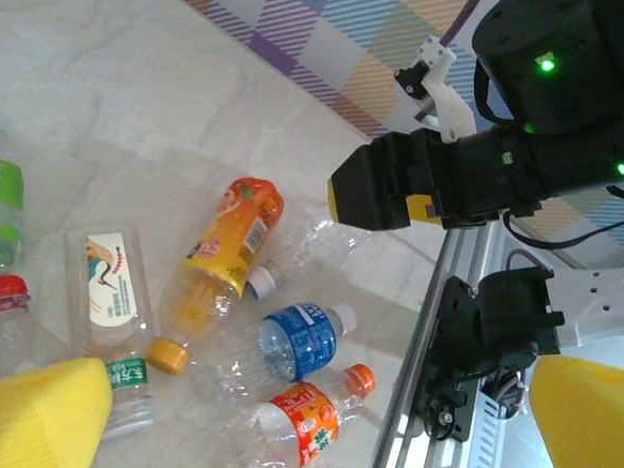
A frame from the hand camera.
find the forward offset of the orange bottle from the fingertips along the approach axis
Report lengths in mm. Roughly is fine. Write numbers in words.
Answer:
two hundred thirty-six millimetres
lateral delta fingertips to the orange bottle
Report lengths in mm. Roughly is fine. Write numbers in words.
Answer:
left: ninety-two millimetres
